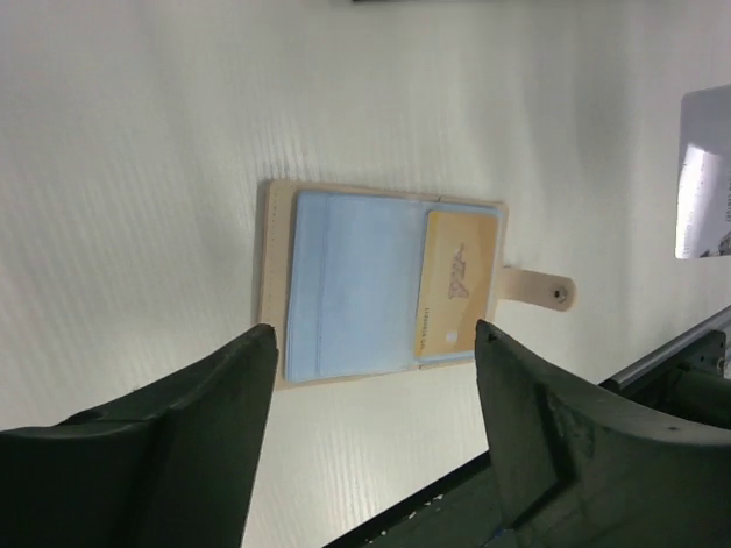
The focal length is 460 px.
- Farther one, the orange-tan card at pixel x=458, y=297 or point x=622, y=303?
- point x=622, y=303
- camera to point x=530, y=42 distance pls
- 0.273 m
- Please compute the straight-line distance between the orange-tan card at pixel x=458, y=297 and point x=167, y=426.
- 0.222 m
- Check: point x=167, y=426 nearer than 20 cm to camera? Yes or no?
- yes
